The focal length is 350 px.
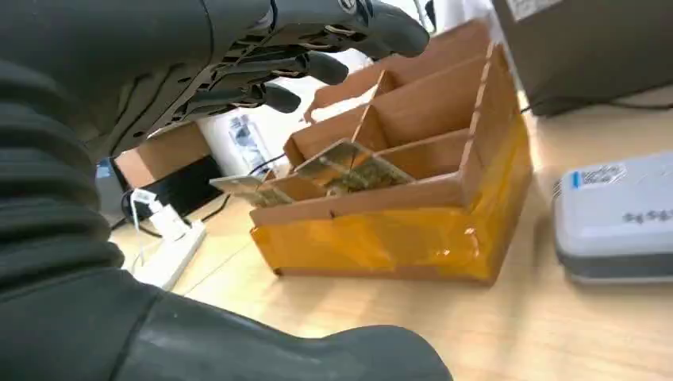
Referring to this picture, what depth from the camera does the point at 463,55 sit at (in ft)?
1.014

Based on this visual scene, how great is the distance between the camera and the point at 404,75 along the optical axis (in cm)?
34.3

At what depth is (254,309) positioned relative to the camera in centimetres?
29.5

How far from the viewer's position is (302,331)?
0.791 ft

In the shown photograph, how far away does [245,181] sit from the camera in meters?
0.261

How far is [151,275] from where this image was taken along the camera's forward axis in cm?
45.1

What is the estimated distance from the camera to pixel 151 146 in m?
1.040
